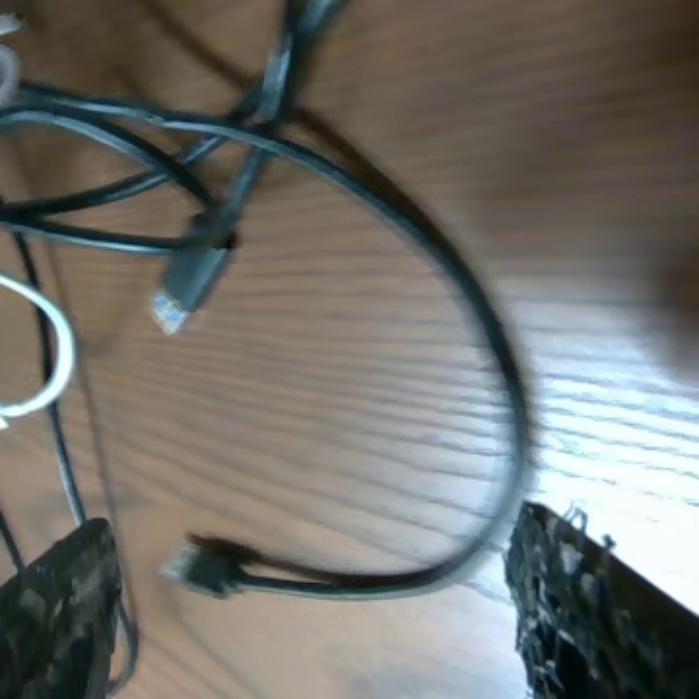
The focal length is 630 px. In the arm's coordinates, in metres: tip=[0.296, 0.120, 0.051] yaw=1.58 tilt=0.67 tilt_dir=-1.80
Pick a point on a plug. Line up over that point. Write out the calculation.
Plug: at (199, 263)
Spot straight below the gripper: (472, 438)
Offset right in the picture: about -0.081 m
Offset up in the picture: about 0.034 m
Picture right, in the arm's axes = (cos(yaw), sin(yaw)) = (cos(1.58), sin(1.58)) = (-0.009, 1.000)
Picture up, in the arm's axes = (-sin(yaw), cos(yaw)) = (-1.000, -0.009)
Move = offset right * picture right + offset up * picture up = -0.081 * (-0.009, 1.000) + 0.034 * (-1.000, -0.009) = (-0.033, -0.081) m
New position = tip + move = (0.296, 0.120) + (-0.033, -0.081) = (0.263, 0.039) m
Distance to move = sqrt((-0.033)^2 + (-0.081)^2) = 0.087 m
Lined up to begin with (within 0.02 m)? 0.087 >= 0.02, so no
